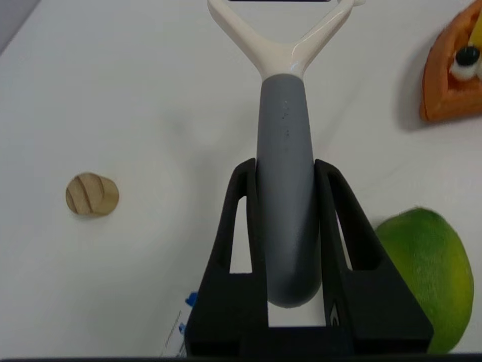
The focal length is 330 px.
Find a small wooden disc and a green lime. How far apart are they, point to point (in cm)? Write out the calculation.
Small wooden disc: pixel (92, 191), depth ≈ 24.1 cm
Green lime: pixel (418, 237), depth ≈ 17.3 cm
Offset across the image ≈ 21.2 cm
Depth offset = 24.1 − 17.3 = 6.8 cm
Straight-line distance = √(offset across the image² + depth offset²) = √(21.2² + 6.8²) = 22.3 cm
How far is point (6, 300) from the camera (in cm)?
25.6
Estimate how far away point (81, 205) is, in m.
0.240
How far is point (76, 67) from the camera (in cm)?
28.8
